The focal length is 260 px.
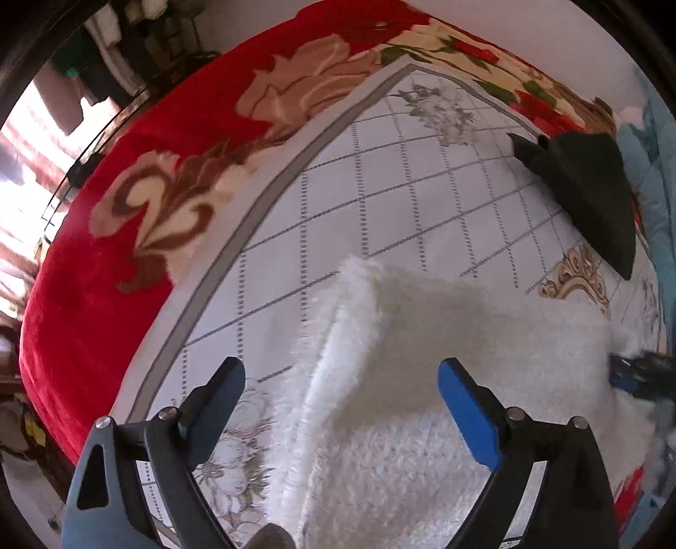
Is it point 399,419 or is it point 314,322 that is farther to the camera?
point 314,322

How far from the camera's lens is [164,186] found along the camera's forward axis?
240 millimetres

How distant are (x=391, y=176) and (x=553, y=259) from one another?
0.765ft

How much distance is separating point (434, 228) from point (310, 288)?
0.138 m

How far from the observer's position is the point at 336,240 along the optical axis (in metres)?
0.237

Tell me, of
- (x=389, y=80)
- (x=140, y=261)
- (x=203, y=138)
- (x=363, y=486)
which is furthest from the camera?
(x=389, y=80)

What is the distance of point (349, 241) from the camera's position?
0.237 m

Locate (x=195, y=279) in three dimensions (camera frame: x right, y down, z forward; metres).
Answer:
(-0.137, -0.005, 0.220)

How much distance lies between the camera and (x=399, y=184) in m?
0.258

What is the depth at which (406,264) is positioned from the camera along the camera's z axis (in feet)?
0.767

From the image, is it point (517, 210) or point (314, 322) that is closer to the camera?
point (314, 322)

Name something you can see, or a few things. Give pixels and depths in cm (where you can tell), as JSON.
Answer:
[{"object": "fluffy white sweater", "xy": [422, 380], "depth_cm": 18.7}, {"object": "black garment", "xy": [592, 190]}, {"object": "white bed sheet", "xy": [380, 190], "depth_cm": 25.4}, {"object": "red floral blanket", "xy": [126, 253], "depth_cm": 21.6}]

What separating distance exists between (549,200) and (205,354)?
47.4cm

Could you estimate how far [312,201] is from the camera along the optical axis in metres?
0.245

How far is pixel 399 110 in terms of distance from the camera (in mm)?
298

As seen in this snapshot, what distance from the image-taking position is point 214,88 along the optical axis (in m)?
0.292

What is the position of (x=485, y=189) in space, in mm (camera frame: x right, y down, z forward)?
(178, -116, 267)
